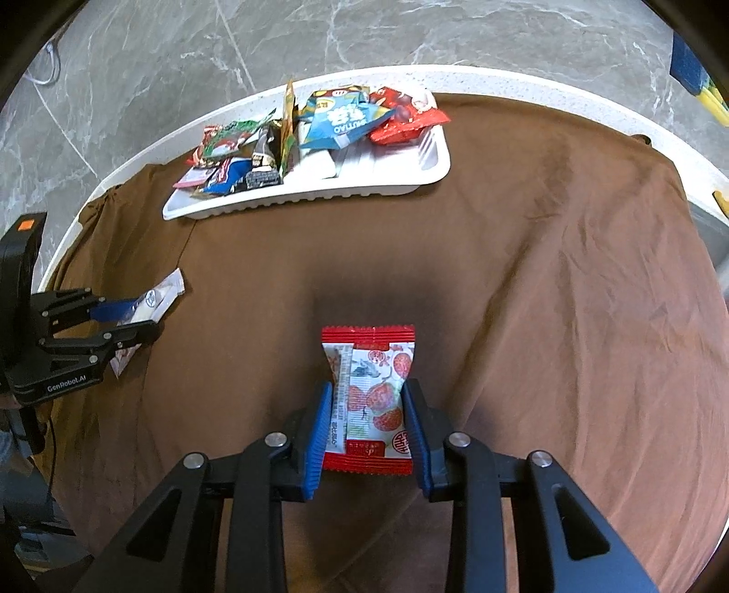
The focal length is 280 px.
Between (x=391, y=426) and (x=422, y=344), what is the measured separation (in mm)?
53

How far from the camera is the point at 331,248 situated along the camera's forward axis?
18.8cm

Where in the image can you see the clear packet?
(157, 297)

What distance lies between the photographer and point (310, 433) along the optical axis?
0.274 ft

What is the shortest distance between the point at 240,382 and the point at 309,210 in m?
0.139

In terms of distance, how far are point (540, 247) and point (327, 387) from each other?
159 mm

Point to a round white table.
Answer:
(547, 87)

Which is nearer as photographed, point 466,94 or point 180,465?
point 180,465

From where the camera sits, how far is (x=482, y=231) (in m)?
0.173

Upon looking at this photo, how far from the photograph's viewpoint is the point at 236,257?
0.203 metres

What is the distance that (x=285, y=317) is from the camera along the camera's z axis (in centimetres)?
17.1

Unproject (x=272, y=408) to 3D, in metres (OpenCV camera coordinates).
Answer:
(-0.053, 0.054, 0.147)

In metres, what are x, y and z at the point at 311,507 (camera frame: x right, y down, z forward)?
(-0.028, 0.099, 0.118)

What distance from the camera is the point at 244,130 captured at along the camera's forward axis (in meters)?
0.214

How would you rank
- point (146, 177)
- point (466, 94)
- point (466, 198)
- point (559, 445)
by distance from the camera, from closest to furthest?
point (559, 445), point (466, 198), point (466, 94), point (146, 177)

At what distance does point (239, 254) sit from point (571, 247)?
0.251 metres

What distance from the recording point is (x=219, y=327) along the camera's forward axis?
0.178 metres

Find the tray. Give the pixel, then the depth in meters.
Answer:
(323,186), 0.179 meters

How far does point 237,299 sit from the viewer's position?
0.185 meters

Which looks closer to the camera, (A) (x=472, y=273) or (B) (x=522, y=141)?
(A) (x=472, y=273)
